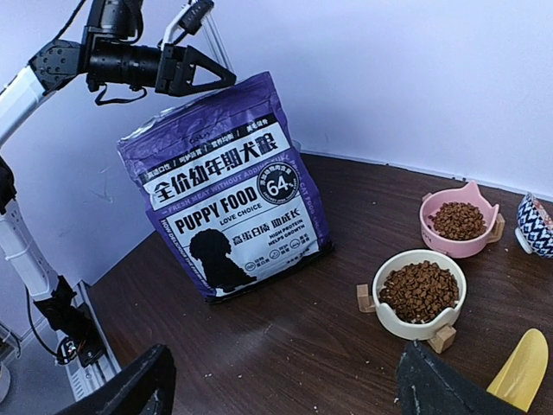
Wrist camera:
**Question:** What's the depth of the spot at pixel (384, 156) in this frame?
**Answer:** 70.0 cm.

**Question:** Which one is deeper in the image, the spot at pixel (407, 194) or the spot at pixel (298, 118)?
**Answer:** The spot at pixel (298, 118).

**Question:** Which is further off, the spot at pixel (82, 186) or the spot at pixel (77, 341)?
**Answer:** The spot at pixel (82, 186).

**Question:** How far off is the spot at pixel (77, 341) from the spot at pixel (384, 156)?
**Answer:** 84.3 cm.

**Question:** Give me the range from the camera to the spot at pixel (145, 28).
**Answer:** 64.8 cm.

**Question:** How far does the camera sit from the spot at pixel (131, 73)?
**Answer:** 32.0 cm.

